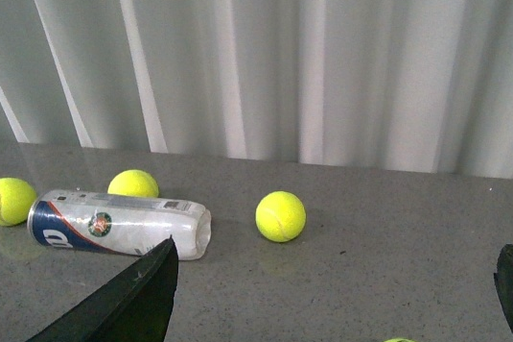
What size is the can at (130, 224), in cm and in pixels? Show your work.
True size ≈ 22.9 cm
Opposite edges: (29, 215), (210, 232)
Size in pixels = sqrt((210 - 29)^2 + (232 - 215)^2) = 182 px
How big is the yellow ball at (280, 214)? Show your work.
True size ≈ 6.7 cm
Opposite edges: (280, 191), (280, 241)
Size in pixels = 241 - 191 = 50 px
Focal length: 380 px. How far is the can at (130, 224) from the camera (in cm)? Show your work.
Depth = focal length * true size / size in pixels = 380 * 22.9 / 182 = 47.8 cm
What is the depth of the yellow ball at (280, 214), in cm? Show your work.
Depth = focal length * true size / size in pixels = 380 * 6.7 / 50 = 50.9 cm
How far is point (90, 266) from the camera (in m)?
0.489
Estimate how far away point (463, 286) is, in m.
0.465
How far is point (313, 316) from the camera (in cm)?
42.6
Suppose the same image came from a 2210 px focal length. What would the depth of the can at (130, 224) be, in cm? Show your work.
Depth = focal length * true size / size in pixels = 2210 * 22.9 / 182 = 278.1 cm
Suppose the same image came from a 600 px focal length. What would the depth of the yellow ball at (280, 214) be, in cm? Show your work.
Depth = focal length * true size / size in pixels = 600 * 6.7 / 50 = 80.4 cm
